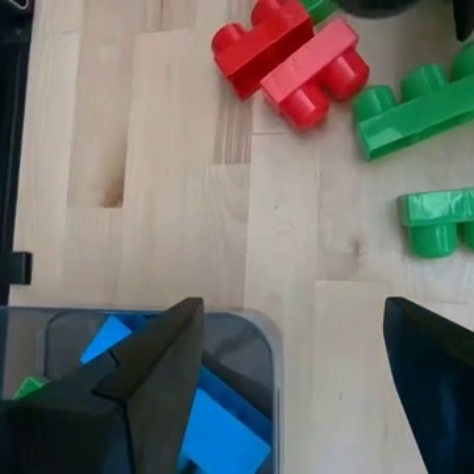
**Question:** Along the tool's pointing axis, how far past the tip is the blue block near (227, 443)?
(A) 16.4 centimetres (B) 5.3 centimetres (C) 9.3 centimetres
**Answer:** (C)

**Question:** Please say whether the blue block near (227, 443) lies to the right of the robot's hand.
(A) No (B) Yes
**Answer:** (A)

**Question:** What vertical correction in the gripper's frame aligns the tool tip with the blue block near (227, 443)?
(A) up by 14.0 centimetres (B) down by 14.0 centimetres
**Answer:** (B)

